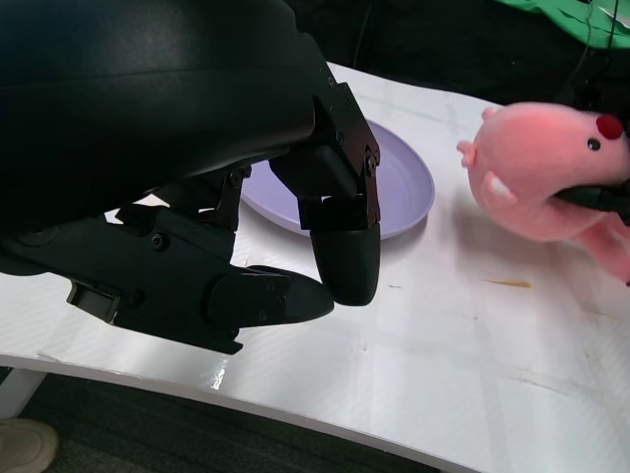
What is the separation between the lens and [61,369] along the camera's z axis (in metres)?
0.217

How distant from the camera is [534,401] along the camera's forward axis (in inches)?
10.28

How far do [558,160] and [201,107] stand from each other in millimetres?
276

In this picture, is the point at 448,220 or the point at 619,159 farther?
the point at 448,220

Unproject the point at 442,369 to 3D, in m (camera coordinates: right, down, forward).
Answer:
(0.085, 0.088, 0.263)

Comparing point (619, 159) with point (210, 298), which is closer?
point (210, 298)

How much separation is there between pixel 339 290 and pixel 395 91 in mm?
478

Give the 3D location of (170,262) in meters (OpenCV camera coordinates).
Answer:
(-0.034, 0.006, 0.093)

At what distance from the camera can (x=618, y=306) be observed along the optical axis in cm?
34.6

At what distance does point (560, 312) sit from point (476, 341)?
0.097 meters

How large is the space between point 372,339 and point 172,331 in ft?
0.633

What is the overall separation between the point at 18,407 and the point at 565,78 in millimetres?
1337

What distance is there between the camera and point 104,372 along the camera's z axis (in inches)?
8.49

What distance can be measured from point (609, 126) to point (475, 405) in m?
0.208

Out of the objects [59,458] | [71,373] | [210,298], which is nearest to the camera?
[210,298]

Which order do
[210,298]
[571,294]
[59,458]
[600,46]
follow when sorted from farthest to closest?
[600,46] > [59,458] > [571,294] > [210,298]

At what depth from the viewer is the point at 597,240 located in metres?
0.311

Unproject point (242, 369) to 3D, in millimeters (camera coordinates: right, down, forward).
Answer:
(-42, 78, 233)

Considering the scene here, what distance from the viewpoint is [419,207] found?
13.85 inches

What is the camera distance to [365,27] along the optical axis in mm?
867

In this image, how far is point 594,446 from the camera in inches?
9.75

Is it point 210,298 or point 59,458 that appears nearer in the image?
point 210,298

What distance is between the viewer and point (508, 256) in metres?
0.361
